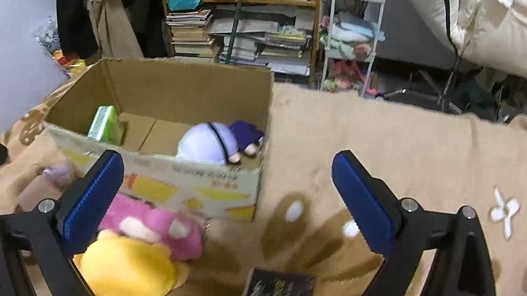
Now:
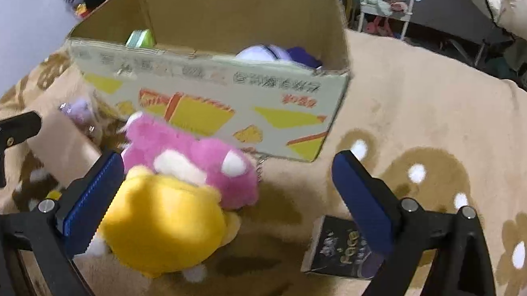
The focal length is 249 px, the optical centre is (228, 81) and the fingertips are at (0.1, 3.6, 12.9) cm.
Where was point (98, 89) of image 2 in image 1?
[73, 159]
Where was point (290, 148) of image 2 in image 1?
[228, 213]
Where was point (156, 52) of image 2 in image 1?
[114, 147]
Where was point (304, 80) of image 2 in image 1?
[224, 173]
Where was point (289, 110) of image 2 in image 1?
[219, 190]
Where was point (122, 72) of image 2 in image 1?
[90, 154]
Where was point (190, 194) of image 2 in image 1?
[144, 251]
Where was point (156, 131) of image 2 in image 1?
[119, 202]
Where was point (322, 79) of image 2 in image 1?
[237, 173]
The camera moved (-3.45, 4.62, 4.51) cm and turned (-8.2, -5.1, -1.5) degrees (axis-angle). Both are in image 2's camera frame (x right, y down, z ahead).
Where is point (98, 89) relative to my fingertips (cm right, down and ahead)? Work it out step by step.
Same point in image 1: (73, 159)
Lens distortion: too large to triangulate
Estimated depth ≈ 22.9 cm
Right of the camera ≈ -13.2 cm
Down from the camera ≈ 0.9 cm
Offset = (right, down, depth) − fingertips = (-13.2, 0.9, 22.9) − (0.1, 3.6, 12.9) = (-13.3, -2.7, 10.0) cm
Between the fingers? no
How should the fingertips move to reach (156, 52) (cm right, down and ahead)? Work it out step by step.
Same point in image 1: (114, 147)
Lens distortion: too large to triangulate
Estimated depth ≈ 16.5 cm
Right of the camera = (x − centre x) × depth / focal length = (156 − 228) × 16.5 / 249 = -4.8 cm
Down from the camera = (y − centre y) × depth / focal length = (52 − 81) × 16.5 / 249 = -1.9 cm
Offset = (right, down, depth) − fingertips = (-4.8, -1.9, 16.5) − (0.1, 3.6, 12.9) = (-4.9, -5.5, 3.6) cm
Between the fingers? no
